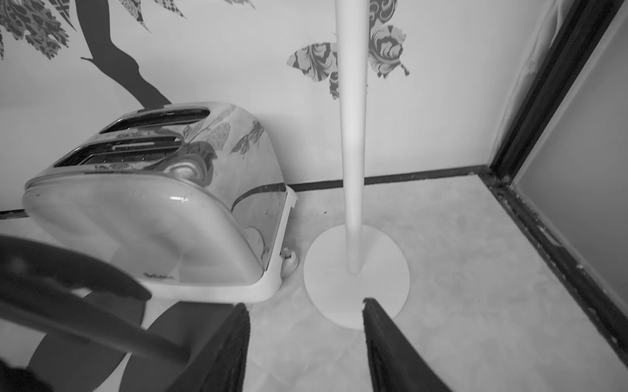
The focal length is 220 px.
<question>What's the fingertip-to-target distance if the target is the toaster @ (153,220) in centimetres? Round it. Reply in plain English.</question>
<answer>18 cm in a straight line.</answer>
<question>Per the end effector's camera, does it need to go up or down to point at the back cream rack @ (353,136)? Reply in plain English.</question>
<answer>I'd say up.</answer>
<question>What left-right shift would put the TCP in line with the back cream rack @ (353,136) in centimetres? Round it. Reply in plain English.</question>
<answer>3 cm to the right or so.</answer>
